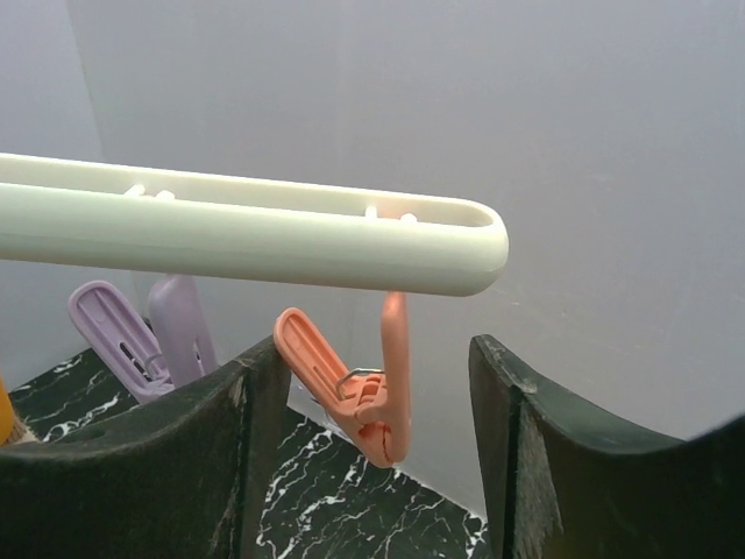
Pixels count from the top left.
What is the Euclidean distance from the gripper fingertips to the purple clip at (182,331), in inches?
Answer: 2.1in
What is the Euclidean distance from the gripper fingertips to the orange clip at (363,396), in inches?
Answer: 0.6in
